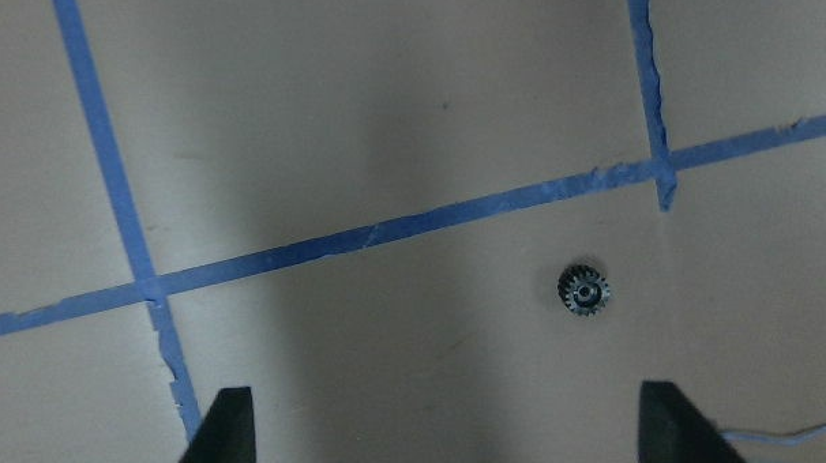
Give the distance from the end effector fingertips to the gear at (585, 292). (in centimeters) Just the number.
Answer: 13.4
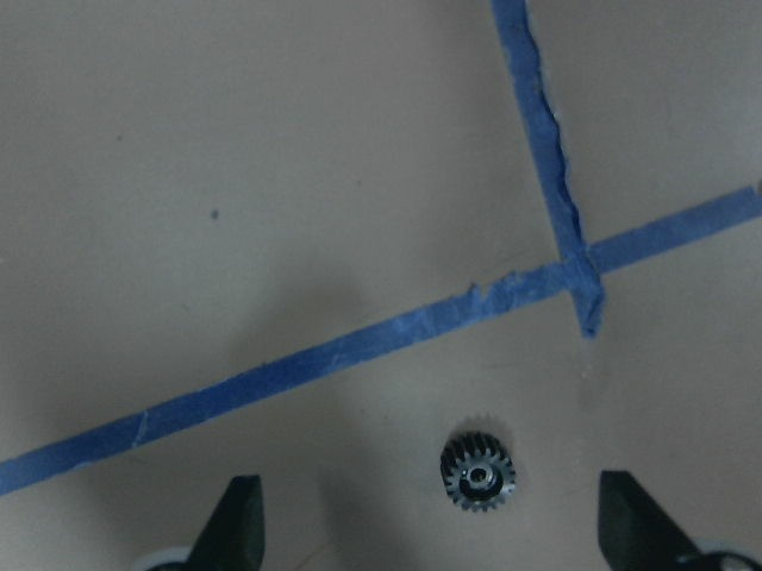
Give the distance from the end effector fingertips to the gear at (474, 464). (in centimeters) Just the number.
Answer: 1.9
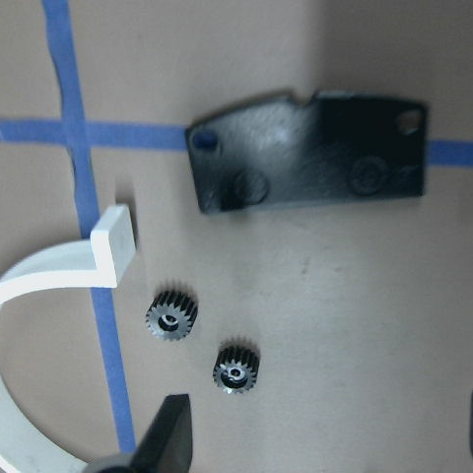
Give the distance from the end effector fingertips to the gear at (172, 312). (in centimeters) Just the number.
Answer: 10.4
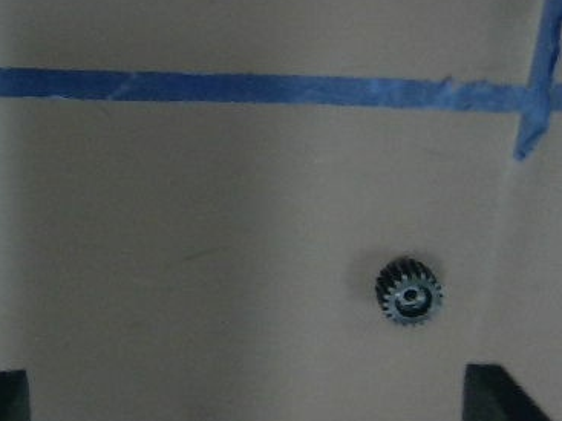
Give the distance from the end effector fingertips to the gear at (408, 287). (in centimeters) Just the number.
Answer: 11.1
